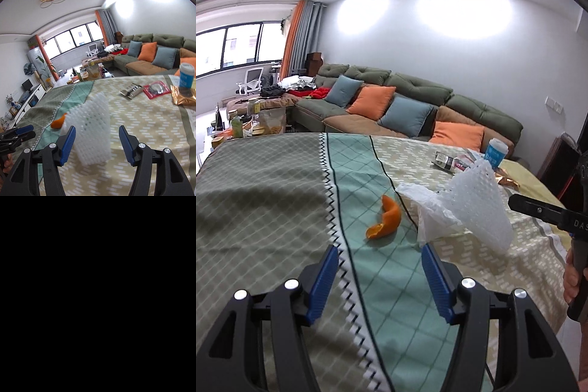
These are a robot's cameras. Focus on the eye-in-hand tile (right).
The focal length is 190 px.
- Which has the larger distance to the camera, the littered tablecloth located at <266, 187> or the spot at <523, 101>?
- That would be the spot at <523, 101>.
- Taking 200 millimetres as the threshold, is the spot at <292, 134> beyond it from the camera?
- yes
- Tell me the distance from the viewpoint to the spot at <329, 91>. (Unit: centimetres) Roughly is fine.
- I'd say 200 centimetres.
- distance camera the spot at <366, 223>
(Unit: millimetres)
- 195 millimetres, roughly.
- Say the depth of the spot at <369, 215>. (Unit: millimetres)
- Approximately 205 millimetres.
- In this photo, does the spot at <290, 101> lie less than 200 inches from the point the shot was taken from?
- yes
